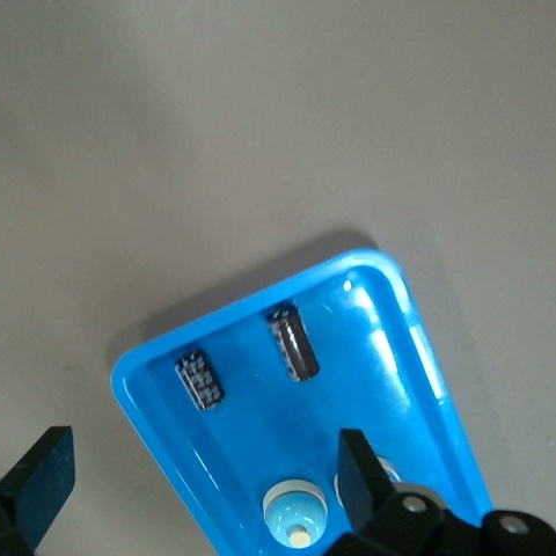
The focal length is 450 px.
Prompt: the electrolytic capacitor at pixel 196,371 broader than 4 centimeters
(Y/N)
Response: N

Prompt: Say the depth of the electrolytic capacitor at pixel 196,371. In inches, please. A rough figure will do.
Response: 15

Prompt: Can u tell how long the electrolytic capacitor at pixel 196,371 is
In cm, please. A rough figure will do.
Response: 5

